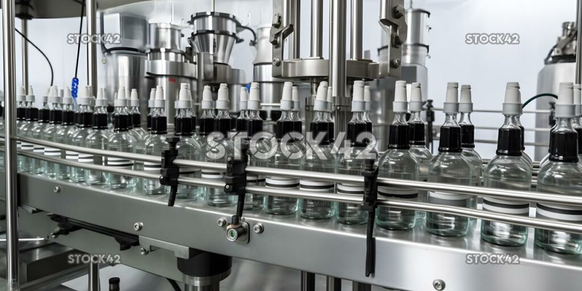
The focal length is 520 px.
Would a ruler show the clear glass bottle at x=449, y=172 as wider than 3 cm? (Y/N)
Y.

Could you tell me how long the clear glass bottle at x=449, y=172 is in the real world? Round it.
14 cm.

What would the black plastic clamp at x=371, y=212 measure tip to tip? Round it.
10 cm.

